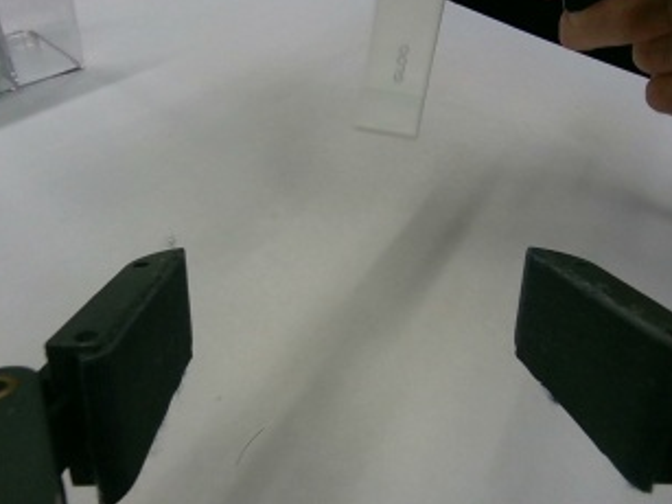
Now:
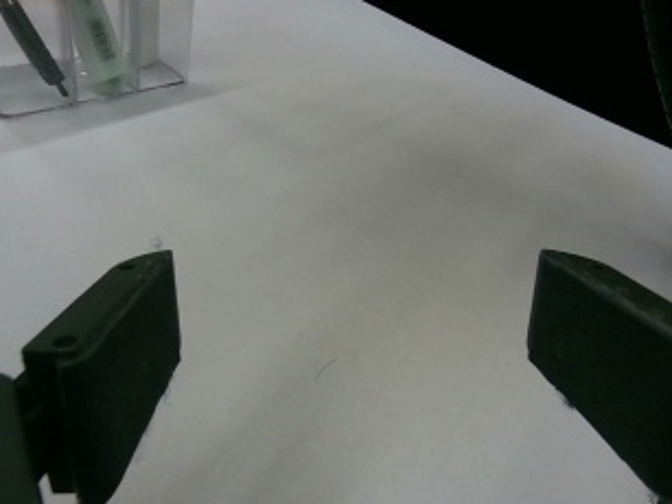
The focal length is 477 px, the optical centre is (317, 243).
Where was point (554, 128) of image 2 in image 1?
[526, 70]
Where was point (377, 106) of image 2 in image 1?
[320, 68]
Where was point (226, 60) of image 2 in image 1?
[136, 31]
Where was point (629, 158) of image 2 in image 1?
[611, 97]
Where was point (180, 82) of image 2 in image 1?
[75, 68]
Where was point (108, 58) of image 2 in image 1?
out of view
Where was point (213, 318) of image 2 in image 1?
hidden
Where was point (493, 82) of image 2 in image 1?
[455, 21]
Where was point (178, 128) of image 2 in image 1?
[72, 129]
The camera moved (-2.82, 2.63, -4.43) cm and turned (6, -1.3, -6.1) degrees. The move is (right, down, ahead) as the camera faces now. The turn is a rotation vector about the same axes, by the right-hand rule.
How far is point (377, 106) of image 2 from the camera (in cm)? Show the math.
Same point in image 1: (320, 68)
Lens distortion: small
With the camera's turn undone = (320, 68) rotated by (-6, 1.3, 6.1) degrees = (346, 124)
Shift in x = 346 - 377 = -31 px
Pixels from centre = 346 - 317 = 29 px
Depth = (focal length * move right - pixels from centre * move ahead) / shift = (477 * (-2.82) - 29 * (-4.43)) / (-31) = (-1345.14 - (-128.47)) / (-31) = -1216.67 / (-31) = 39.2 cm
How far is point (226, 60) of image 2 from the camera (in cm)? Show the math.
Same point in image 1: (136, 31)
Lens distortion: small
With the camera's turn undone = (136, 31) rotated by (-6, 1.3, 6.1) degrees = (175, 73)
Shift in x = 175 - 226 = -51 px
Pixels from centre = 175 - 317 = -142 px
Depth = (focal length * move right - pixels from centre * move ahead) / shift = (477 * (-2.82) - (-142) * (-4.43)) / (-51) = (-1345.14 - 629.06) / (-51) = -1974.2 / (-51) = 38.7 cm
